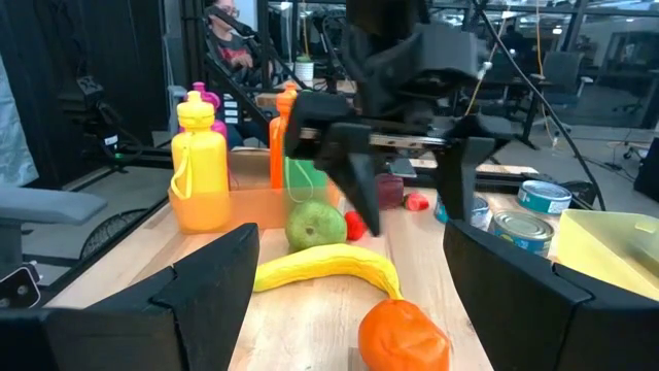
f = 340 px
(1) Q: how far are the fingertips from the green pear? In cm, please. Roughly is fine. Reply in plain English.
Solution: From the fingertips, the distance to the green pear comes to 31cm.
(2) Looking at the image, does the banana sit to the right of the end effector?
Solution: no
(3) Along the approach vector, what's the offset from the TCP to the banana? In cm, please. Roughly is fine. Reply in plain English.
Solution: To be level with the banana, the gripper must still advance 24cm.
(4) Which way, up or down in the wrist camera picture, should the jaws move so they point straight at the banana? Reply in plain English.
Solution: For the jaws to point directly at the banana, the camera frame direction is down.
